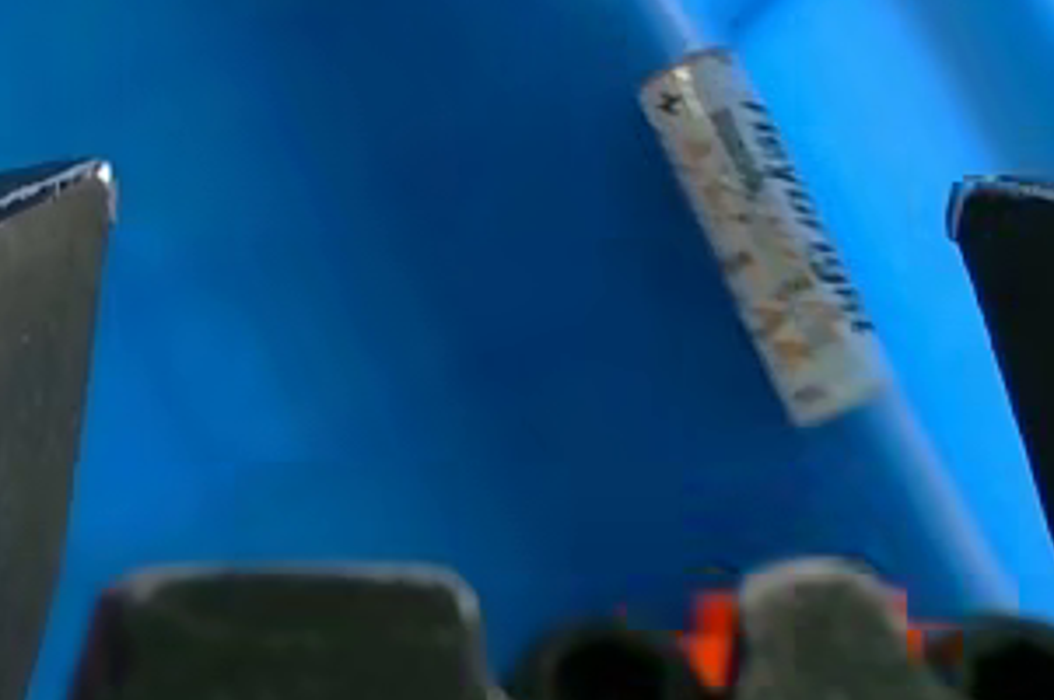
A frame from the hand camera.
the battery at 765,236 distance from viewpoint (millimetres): 164
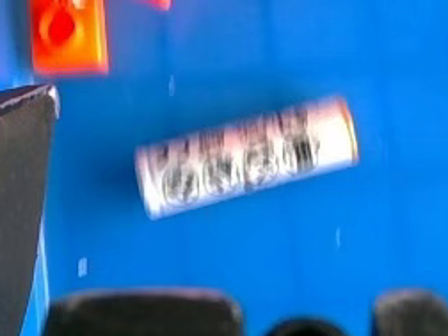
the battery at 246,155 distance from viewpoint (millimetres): 145
